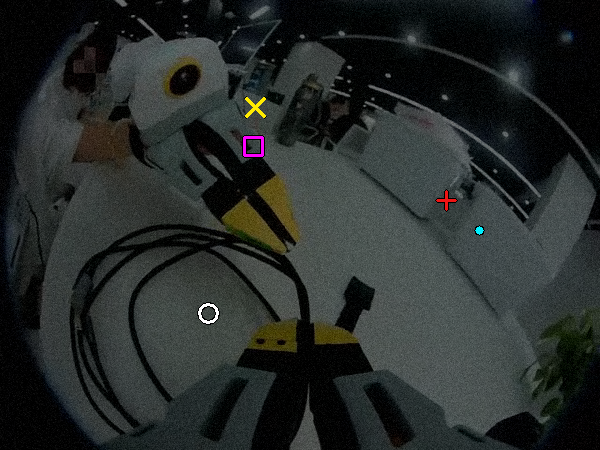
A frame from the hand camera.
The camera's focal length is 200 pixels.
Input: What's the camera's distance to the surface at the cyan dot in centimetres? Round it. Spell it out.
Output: forty-three centimetres
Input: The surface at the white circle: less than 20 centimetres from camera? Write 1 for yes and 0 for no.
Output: 1
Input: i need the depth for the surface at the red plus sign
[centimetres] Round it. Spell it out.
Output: sixty-five centimetres
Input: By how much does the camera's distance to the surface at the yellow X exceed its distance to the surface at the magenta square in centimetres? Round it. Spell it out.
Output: one hundred seventy-four centimetres
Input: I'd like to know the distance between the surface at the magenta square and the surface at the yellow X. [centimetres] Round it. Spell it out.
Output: two hundred twenty-two centimetres
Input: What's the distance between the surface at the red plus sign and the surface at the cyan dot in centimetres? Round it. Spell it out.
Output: twenty-six centimetres
